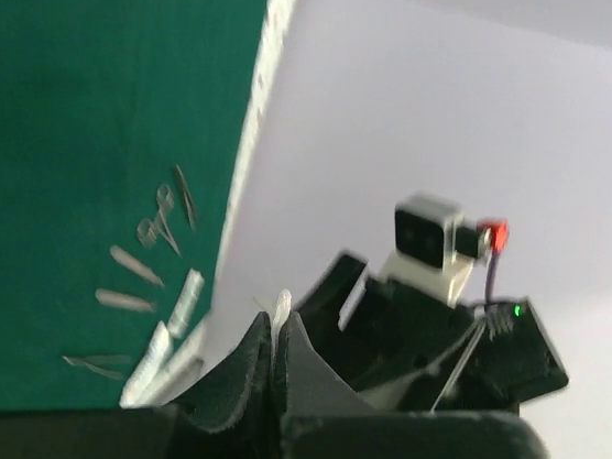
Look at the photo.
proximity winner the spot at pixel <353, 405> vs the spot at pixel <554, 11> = the spot at pixel <353, 405>
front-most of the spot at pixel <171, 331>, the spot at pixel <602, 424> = the spot at pixel <171, 331>
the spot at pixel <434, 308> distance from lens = 25.9 cm
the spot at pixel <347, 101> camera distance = 74.5 cm
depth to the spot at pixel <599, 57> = 68.9 cm
